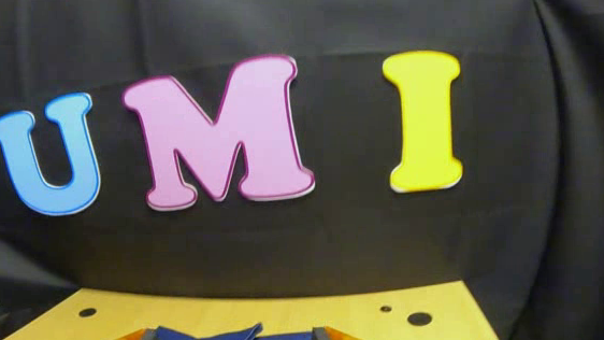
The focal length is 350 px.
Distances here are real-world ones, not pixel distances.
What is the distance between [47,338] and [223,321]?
18.71 inches

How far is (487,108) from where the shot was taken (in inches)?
25.80

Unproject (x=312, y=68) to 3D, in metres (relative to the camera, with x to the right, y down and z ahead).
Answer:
(0.027, -0.223, 0.647)

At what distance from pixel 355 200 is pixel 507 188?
1.205 ft

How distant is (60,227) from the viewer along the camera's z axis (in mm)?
712

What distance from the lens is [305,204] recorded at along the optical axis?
699 mm

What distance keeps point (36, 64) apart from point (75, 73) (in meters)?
0.13

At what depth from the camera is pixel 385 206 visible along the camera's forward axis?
0.70 m

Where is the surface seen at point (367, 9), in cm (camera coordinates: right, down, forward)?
(15.0, -36.7, 62.6)

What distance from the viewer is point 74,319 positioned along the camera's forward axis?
0.70 meters

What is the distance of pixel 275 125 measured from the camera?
0.66 metres

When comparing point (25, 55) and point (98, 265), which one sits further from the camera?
point (98, 265)

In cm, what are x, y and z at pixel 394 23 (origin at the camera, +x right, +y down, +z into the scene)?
(20.6, -33.5, 63.2)

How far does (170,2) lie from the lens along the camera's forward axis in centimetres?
60.0

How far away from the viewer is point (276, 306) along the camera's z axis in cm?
75.7

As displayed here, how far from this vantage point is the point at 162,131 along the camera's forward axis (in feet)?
2.15

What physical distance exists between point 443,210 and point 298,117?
15.04 inches

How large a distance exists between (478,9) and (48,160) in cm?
107.6

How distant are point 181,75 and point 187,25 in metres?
0.12
